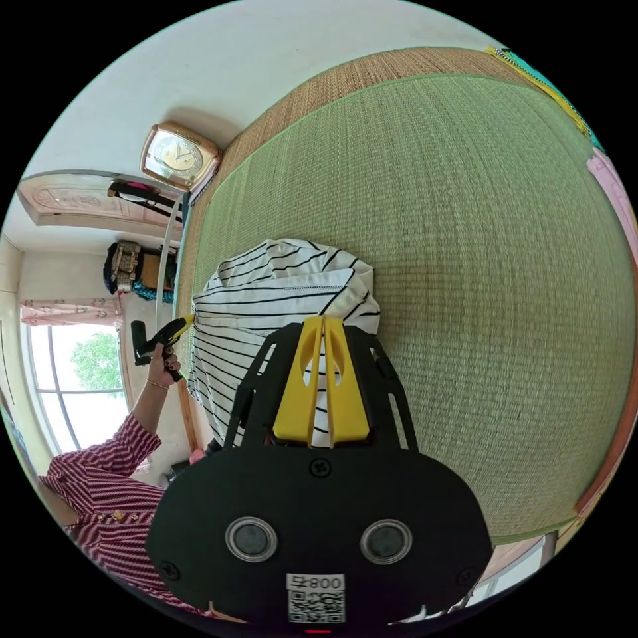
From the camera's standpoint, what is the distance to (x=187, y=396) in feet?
6.97

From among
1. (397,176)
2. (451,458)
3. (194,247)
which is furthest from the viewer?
(194,247)

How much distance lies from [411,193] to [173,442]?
139.09 inches

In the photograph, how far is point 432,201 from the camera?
0.14 metres

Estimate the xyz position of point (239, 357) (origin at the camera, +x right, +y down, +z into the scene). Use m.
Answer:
(-0.134, 0.054, 0.280)

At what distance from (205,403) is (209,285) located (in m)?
0.27

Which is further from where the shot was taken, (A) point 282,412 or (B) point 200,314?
(B) point 200,314

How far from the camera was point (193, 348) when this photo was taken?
406 millimetres

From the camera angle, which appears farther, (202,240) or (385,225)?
(202,240)

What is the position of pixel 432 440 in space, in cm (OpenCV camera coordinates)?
(9.9, 10.5, 13.2)

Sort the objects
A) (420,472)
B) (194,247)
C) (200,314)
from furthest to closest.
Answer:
(194,247) → (200,314) → (420,472)

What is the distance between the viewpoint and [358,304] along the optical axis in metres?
0.15

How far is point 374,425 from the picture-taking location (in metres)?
0.06

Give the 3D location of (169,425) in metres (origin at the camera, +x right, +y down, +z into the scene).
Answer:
(-2.226, 1.468, 1.928)

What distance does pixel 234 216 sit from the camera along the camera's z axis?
1.166 feet

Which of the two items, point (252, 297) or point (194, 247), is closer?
point (252, 297)

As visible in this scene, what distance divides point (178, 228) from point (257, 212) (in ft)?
5.04

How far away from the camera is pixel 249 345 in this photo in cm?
26.9

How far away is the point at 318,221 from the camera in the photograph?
8.46 inches

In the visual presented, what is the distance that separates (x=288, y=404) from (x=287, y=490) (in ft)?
0.11

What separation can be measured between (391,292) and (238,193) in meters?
0.43

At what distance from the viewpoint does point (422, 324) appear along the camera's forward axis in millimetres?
146

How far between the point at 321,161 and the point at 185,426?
11.054ft
